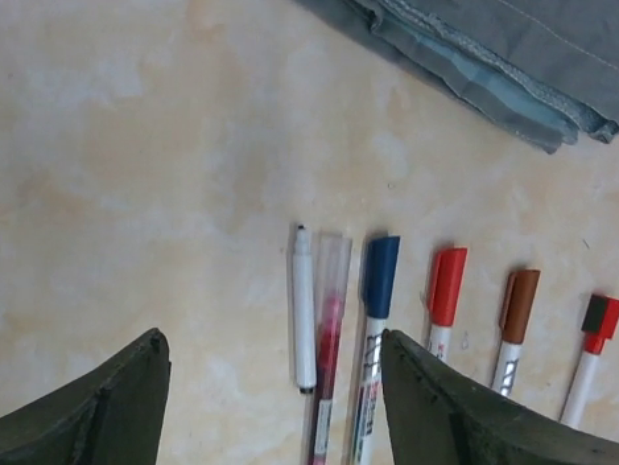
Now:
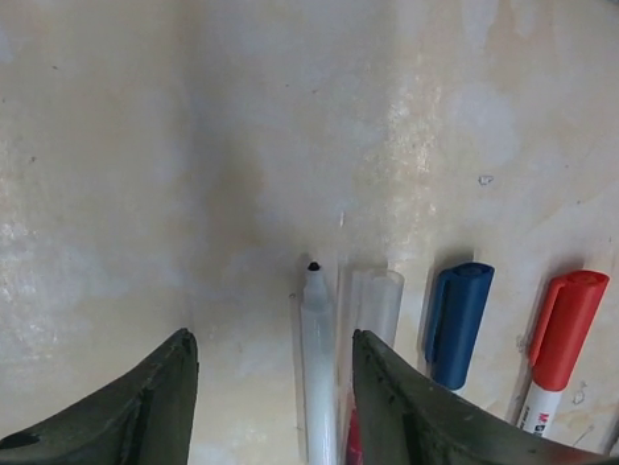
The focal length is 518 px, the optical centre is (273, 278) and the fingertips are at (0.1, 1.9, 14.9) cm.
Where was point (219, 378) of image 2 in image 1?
[231, 306]
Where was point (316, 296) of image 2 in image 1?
[302, 250]
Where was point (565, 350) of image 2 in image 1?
[448, 298]
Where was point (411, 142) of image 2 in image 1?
[349, 160]
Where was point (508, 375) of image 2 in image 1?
[417, 322]
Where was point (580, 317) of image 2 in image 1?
[454, 275]
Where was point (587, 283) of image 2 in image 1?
[457, 253]
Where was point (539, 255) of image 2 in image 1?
[427, 236]
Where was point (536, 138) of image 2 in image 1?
[417, 164]
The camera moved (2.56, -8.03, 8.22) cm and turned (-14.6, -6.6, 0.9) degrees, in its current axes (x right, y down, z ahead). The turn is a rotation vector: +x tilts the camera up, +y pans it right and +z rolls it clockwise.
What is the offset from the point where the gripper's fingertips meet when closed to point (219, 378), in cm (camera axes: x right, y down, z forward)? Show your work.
Match in image 1: (231, 306)
Lens distortion: small
With the camera's turn undone = (231, 306) rotated by (14.6, 6.6, -0.9) degrees = (290, 173)
Shift in y = 173 - 378 = -205 px
Pixels from centre = 173 - 278 = -105 px
Depth = (focal length × move down - pixels from centre × move ahead) / shift = (518 × (-8.03) - (-105) × 8.22) / (-205) = (-4159.54 - (-863.1)) / (-205) = -3296.44 / (-205) = 16.1 cm
Right of the camera = (x - centre x) × depth / focal length = (219 - 273) × 16.1 / 518 = -1.7 cm
Down from the camera = (y - centre y) × depth / focal length = (378 - 278) × 16.1 / 518 = 3.1 cm
From the fingertips = (right, down, depth) - fingertips = (-1.7, 3.1, 16.1) - (0.1, 1.9, 14.9) = (-1.8, 1.2, 1.2) cm
Between the fingers? maybe
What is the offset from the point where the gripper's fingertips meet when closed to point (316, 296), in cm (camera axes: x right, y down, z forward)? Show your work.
Match in image 1: (302, 250)
Lens distortion: small
With the camera's turn undone = (302, 250) rotated by (14.6, 6.6, -0.9) degrees = (364, 110)
Shift in y = 110 - 296 = -186 px
Pixels from centre = 110 - 278 = -168 px
Depth = (focal length × move down - pixels from centre × move ahead) / shift = (518 × (-8.03) - (-168) × 8.22) / (-186) = (-4159.54 - (-1380.96)) / (-186) = -2778.58 / (-186) = 14.9 cm
Right of the camera = (x - centre x) × depth / focal length = (316 - 273) × 14.9 / 518 = 1.2 cm
Down from the camera = (y - centre y) × depth / focal length = (296 - 278) × 14.9 / 518 = 0.5 cm
From the fingertips = (right, down, depth) - fingertips = (1.2, 0.5, 14.9) - (0.1, 1.9, 14.9) = (1.1, -1.4, 0.0) cm
Between the fingers? maybe
